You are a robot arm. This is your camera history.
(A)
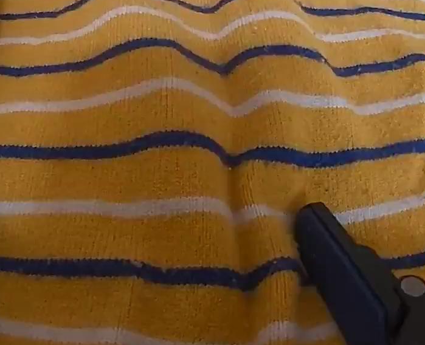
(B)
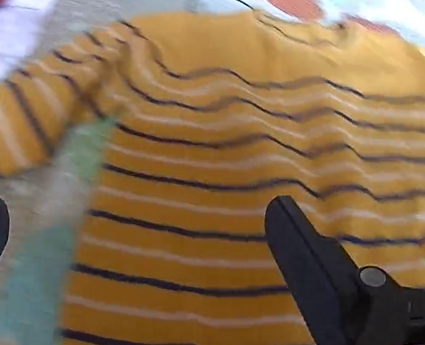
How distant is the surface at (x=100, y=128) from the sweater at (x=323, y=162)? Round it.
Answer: 7 inches
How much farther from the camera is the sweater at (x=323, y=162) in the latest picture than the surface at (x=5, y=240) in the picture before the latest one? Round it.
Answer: 7 inches
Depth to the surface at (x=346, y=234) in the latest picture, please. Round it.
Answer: 10 inches
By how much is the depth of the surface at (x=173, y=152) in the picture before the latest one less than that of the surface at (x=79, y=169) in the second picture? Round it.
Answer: 6 inches
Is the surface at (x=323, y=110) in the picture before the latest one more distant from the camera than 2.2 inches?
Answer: yes
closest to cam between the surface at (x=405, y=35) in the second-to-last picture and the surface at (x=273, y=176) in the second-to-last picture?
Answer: the surface at (x=273, y=176) in the second-to-last picture
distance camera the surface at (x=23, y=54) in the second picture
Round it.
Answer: 13 inches
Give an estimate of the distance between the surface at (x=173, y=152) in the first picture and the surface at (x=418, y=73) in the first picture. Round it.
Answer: 4 inches
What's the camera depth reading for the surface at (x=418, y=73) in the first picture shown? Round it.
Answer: 5 inches
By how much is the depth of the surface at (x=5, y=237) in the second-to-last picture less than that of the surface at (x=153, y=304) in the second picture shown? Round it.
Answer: 4 inches
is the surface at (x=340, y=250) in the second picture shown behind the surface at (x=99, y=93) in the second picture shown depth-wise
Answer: no
